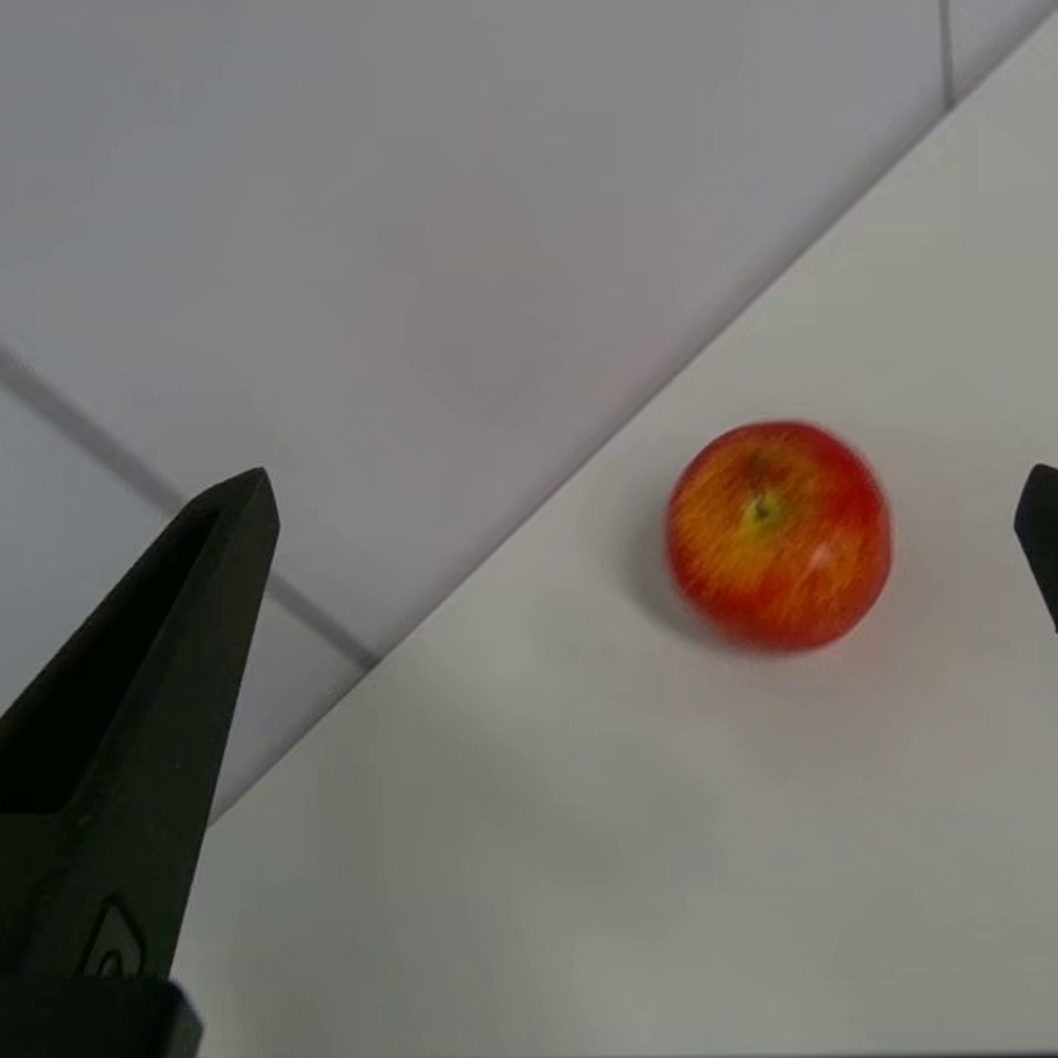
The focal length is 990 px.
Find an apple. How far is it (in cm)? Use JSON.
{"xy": [778, 512], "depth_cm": 33.3}
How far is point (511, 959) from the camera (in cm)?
35.7
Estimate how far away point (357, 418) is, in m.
0.371
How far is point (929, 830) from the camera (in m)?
0.330
